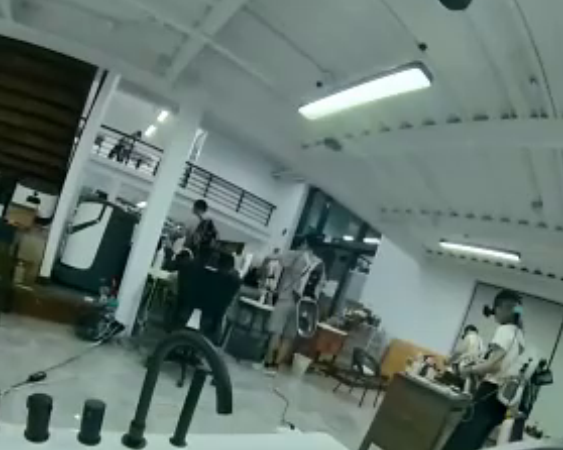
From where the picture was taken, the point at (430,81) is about 6.5 ft away.
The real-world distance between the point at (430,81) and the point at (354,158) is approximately 6.4 ft.
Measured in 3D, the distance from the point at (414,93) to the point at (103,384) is 10.5 ft.
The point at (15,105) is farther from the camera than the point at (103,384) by 4.6 ft.
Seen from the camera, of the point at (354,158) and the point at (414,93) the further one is the point at (354,158).
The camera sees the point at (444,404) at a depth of 5.4 ft.
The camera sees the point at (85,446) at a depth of 1.2 ft.
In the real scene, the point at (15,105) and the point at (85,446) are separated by 13.8 ft, point to point.
